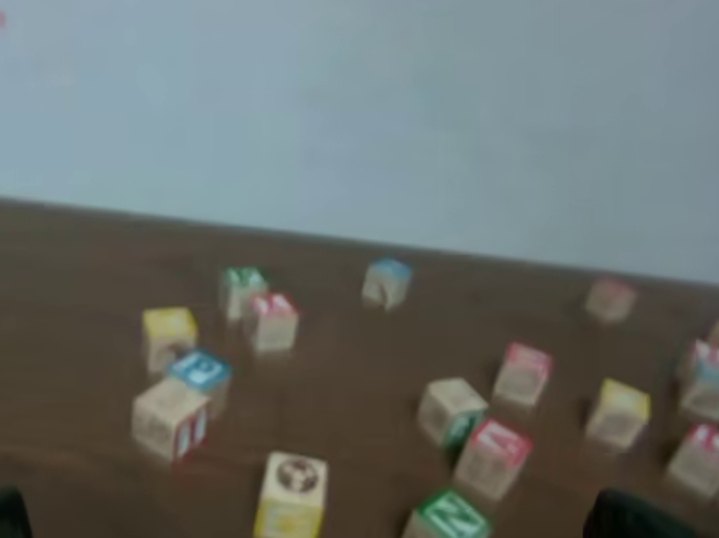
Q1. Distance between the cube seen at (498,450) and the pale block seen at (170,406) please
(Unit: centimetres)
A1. Approx. 18.4 cm

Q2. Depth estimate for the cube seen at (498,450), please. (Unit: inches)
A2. Approx. 12.7 in

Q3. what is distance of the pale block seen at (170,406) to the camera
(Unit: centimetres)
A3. Approx. 31.0 cm

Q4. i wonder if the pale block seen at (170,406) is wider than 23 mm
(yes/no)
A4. Yes

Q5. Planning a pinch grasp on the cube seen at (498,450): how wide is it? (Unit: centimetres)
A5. Approx. 3.2 cm

